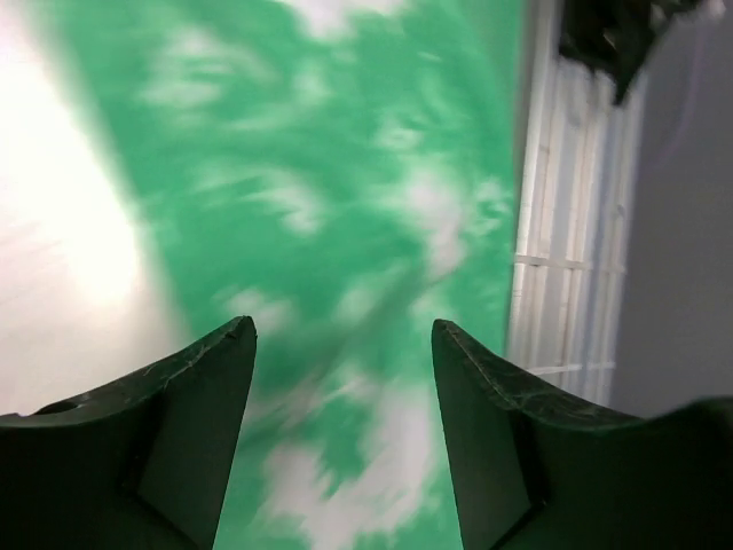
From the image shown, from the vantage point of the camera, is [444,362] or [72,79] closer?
[444,362]

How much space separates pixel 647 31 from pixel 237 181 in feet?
0.826

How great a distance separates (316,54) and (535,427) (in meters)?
0.194

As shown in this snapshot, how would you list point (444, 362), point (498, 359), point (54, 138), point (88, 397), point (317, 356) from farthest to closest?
point (317, 356)
point (54, 138)
point (444, 362)
point (498, 359)
point (88, 397)

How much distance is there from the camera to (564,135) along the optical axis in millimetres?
271

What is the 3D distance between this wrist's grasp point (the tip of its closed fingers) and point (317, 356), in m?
0.072

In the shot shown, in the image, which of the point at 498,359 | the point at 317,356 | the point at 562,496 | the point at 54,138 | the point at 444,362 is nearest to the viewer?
the point at 562,496

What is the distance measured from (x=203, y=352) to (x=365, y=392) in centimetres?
13.5

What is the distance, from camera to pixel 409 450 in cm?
24.5

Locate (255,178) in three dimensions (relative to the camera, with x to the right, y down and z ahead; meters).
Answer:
(-0.045, -0.045, 0.199)

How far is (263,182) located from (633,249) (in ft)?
0.819

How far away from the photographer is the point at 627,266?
29.9 cm

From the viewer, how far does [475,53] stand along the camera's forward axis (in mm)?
240

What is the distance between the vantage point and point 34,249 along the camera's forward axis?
0.572 feet

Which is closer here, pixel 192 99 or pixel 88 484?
pixel 88 484

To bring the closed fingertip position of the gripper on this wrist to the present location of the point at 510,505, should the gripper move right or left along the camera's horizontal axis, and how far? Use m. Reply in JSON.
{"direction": "right", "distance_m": 0.030}

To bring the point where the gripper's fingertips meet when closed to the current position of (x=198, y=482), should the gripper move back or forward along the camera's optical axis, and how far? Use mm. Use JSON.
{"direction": "back", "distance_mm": 48}

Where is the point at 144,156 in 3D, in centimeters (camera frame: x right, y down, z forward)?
(-8.7, -5.0, 18.2)

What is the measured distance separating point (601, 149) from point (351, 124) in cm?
17.3

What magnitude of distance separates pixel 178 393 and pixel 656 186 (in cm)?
33.4

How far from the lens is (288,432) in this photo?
21.5cm

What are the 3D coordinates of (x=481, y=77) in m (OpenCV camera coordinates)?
(0.067, -0.110, 0.243)

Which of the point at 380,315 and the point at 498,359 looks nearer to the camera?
the point at 498,359

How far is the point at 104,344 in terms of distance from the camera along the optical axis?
0.185 metres

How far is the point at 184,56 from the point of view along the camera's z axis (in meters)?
0.185

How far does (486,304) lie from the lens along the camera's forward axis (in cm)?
25.6

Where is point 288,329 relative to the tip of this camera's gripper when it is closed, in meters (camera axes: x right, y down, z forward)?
(-0.027, 0.007, 0.060)
